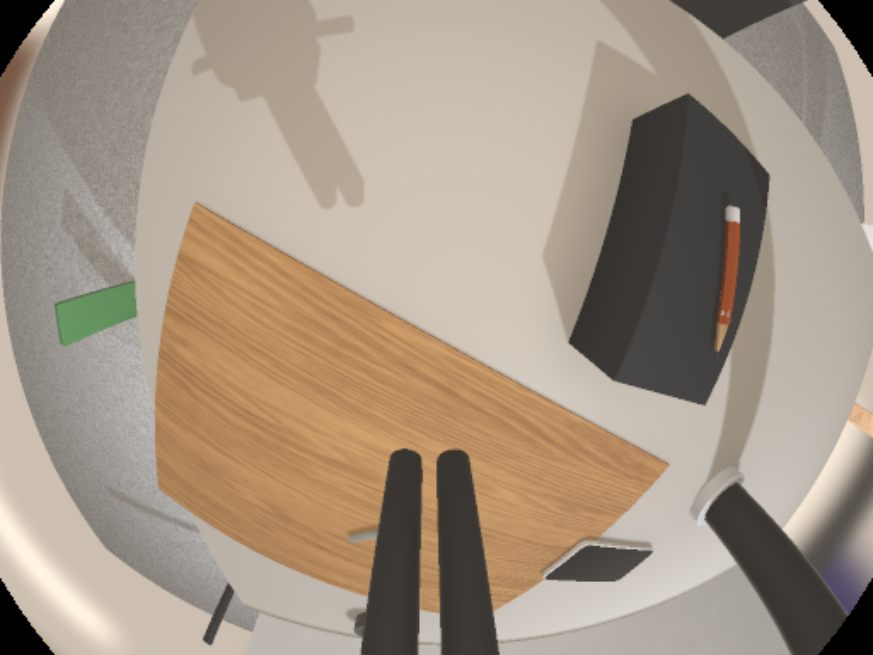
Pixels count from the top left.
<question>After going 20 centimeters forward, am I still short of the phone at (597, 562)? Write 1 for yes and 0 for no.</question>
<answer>0</answer>
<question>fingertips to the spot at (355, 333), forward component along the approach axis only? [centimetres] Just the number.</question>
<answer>10.1</answer>
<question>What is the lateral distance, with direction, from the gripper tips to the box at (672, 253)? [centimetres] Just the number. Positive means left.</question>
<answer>-11.7</answer>
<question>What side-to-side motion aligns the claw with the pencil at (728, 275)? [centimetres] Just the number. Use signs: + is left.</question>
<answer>-16.1</answer>
